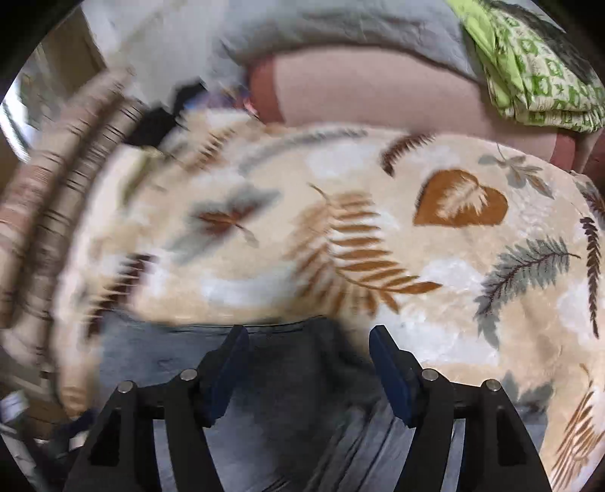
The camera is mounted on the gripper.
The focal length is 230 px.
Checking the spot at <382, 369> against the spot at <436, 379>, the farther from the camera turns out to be the spot at <382, 369>.
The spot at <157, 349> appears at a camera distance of sixteen centimetres.
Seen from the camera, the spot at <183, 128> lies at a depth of fifty-two centimetres.
